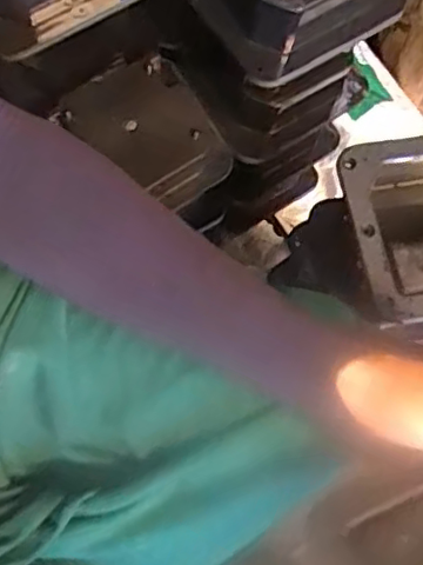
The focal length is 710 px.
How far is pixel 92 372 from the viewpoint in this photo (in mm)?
439

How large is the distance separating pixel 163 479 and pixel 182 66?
37.4 cm

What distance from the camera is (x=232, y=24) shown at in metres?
0.53

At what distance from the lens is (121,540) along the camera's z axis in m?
0.47

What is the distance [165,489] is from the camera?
44.6cm

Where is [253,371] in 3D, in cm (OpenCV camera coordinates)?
(2.2, 4.7, 39.9)

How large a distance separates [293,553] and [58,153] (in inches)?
22.10

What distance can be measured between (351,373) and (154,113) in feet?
1.10

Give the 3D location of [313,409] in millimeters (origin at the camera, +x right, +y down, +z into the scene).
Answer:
(54, 67, 396)

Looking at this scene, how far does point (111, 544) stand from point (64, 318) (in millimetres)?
148

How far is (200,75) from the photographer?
2.103 feet

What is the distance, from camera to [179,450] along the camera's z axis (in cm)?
44.2

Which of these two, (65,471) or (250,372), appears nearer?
(250,372)

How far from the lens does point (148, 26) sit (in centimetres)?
62.3

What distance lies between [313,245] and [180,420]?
0.24 metres

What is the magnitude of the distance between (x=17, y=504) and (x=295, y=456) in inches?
6.97

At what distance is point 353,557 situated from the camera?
36.6cm

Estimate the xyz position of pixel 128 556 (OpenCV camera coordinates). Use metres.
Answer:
(-0.055, 0.176, 0.483)

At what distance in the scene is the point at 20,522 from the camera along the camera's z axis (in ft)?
1.49
